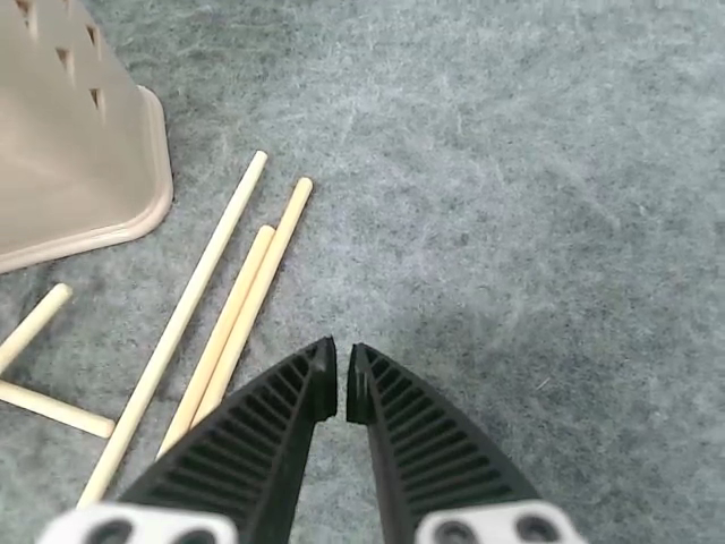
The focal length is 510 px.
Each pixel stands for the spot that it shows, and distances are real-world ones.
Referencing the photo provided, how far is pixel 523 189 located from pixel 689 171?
5.7cm

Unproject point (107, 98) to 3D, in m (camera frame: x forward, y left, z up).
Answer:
(0.164, 0.085, 0.056)

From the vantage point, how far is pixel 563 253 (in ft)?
0.567

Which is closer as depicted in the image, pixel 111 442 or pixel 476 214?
pixel 111 442

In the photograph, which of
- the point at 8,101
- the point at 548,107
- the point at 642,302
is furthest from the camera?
the point at 548,107

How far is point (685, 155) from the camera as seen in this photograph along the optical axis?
0.182 meters

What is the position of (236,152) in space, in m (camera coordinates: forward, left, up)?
(0.198, 0.053, 0.047)

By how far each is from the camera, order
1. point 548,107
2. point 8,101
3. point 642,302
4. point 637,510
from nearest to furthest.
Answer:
point 8,101, point 637,510, point 642,302, point 548,107

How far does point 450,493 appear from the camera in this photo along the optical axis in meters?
0.083

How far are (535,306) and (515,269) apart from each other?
0.014 m

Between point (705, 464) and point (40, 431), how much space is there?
0.203 meters

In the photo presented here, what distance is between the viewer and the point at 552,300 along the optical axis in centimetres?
16.7

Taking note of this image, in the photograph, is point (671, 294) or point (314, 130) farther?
point (314, 130)

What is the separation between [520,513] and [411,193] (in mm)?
128

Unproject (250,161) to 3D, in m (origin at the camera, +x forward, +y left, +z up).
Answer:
(0.196, 0.047, 0.043)

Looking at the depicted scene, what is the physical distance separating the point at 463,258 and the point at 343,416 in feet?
0.217

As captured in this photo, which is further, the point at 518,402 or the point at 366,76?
the point at 366,76

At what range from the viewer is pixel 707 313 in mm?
161

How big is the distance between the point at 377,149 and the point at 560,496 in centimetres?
13.1

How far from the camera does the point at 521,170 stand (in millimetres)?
185

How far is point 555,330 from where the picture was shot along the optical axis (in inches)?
6.44

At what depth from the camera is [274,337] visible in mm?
171

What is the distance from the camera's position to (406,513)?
0.079 metres
